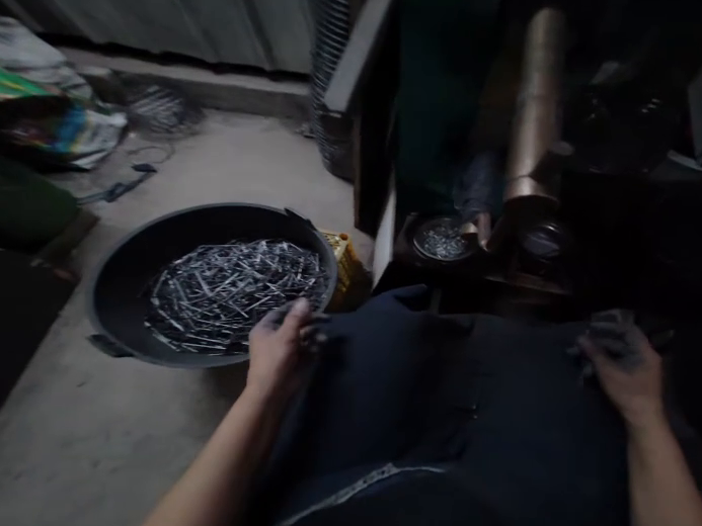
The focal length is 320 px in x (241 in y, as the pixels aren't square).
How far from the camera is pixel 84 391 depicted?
107.9 centimetres

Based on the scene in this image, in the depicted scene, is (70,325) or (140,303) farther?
(70,325)

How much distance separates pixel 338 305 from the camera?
1016 millimetres

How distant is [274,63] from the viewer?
46.42 inches

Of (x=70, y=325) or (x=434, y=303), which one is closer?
(x=434, y=303)

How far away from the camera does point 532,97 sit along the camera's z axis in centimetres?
24.0

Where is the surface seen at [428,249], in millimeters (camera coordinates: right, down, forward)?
(207, -46, 821)

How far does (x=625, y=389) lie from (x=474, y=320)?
0.709 feet

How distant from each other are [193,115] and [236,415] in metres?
1.457

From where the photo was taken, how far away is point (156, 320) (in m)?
0.814

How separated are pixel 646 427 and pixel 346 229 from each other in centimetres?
103.4

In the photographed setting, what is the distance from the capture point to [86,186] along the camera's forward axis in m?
1.373

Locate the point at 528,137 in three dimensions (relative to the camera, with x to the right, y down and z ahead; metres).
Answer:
(0.133, -0.125, 0.219)

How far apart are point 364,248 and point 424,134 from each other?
23.31 inches

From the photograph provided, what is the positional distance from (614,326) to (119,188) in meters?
1.486

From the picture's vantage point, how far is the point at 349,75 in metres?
0.335

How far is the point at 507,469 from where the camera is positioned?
35.5cm

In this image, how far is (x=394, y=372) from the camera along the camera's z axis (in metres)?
0.421

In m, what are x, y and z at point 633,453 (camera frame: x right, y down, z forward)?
(0.294, 0.267, 0.264)

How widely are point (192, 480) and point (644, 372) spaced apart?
0.455m
